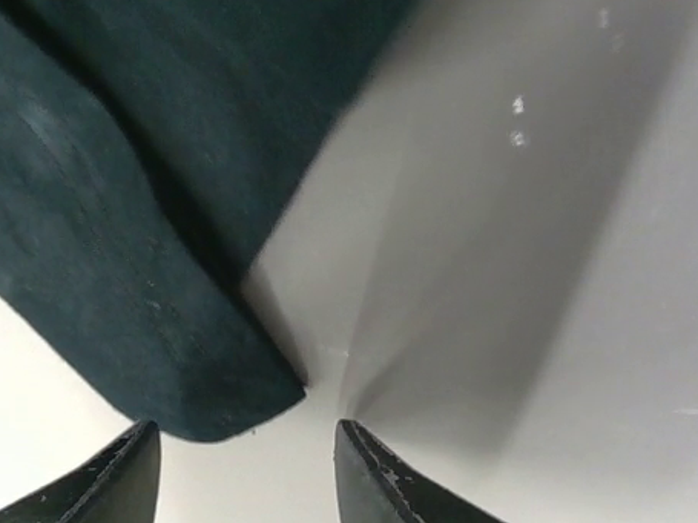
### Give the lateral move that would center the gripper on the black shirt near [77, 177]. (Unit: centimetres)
left: 4

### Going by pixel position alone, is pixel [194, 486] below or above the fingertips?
below

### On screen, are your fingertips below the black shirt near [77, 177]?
yes

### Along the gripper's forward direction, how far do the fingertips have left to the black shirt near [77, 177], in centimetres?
3

